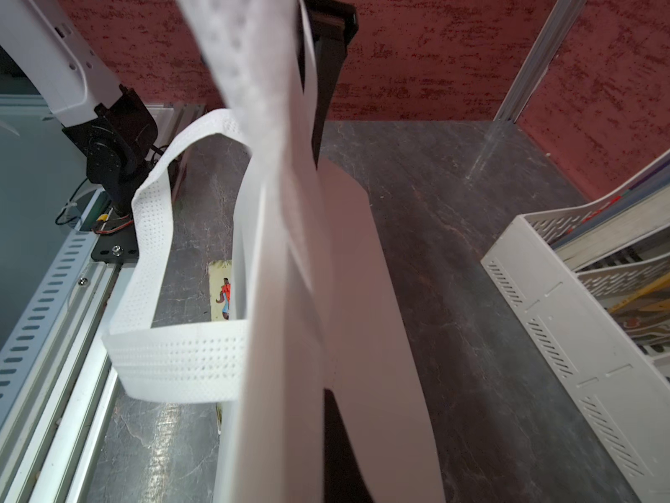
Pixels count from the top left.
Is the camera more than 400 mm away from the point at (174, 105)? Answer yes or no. Yes.
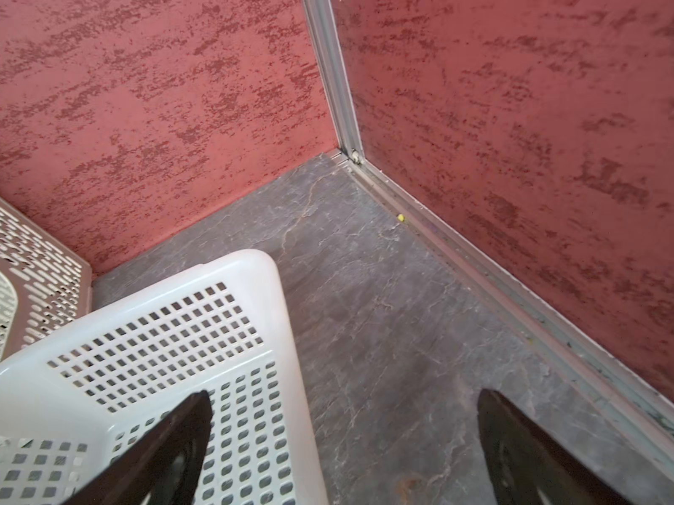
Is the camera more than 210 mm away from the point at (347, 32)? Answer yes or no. Yes.
